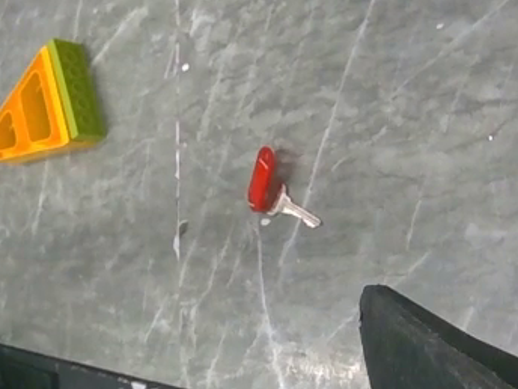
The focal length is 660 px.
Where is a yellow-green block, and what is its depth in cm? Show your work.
Position in the image: (67, 56)
Edge pixels: (65, 41), (90, 144)
Size in pixels = √((90 − 65)² + (144 − 41)²) = 106 px
Physical size ≈ 9.9 cm
Distance = focal length × physical size / size in pixels = 660 × 9.9 / 106 = 61.6 cm
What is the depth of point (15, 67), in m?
0.676
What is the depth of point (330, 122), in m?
0.434
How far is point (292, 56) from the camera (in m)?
0.453
